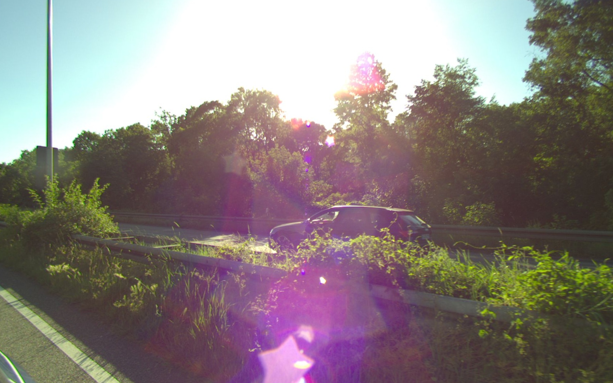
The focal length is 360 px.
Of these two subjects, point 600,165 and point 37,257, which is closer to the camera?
point 37,257

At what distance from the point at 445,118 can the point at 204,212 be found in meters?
20.4

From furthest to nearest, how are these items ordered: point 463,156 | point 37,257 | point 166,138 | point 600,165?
point 166,138 → point 463,156 → point 600,165 → point 37,257

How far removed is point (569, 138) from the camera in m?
20.8

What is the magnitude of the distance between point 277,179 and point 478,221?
18667 millimetres

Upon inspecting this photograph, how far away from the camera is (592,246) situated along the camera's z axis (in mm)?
10462

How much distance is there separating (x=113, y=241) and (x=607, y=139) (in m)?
22.9

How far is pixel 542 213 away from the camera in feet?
76.0

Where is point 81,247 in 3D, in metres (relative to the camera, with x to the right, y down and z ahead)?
(-4.66, 1.13, 7.37)

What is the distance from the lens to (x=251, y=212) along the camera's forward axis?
2456 centimetres

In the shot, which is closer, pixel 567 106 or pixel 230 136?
pixel 567 106

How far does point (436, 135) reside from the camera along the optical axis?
27.4 m

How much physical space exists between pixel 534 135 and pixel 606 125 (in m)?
5.01

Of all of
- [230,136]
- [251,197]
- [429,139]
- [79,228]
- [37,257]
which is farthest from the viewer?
[230,136]

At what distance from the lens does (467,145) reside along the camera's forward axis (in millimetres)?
28936

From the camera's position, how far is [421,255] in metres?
7.78

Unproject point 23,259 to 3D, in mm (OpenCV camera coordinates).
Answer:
(-6495, 1516, 8153)

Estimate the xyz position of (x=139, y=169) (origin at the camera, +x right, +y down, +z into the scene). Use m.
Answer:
(-22.91, -2.96, 48.96)

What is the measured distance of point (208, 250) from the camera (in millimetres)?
11598

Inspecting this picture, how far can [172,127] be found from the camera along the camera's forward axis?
62560mm

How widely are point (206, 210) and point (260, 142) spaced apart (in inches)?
1187

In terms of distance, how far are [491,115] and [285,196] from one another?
15.5m

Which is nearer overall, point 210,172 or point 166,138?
point 210,172
